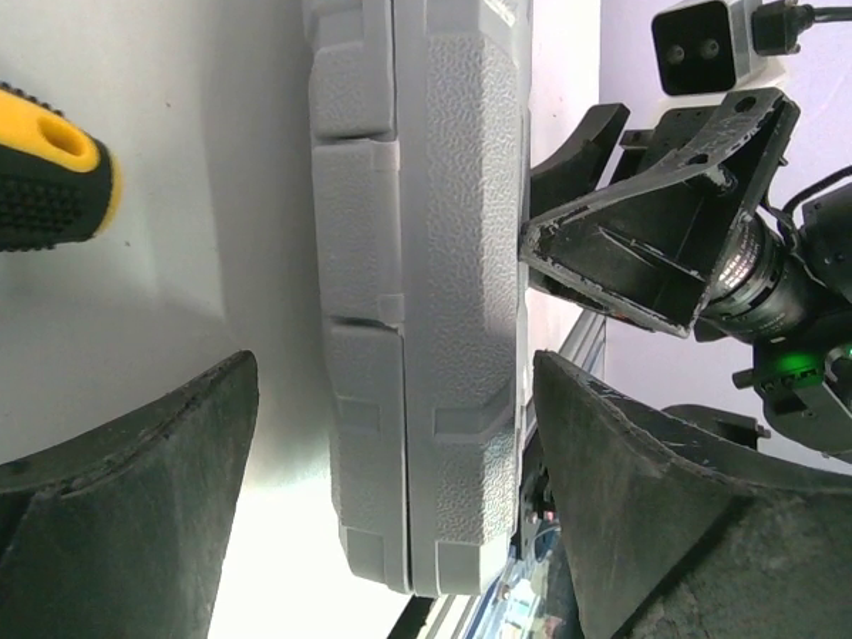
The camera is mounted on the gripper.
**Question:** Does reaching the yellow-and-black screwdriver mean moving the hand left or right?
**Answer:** Left

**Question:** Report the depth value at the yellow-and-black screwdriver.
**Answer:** 78 mm

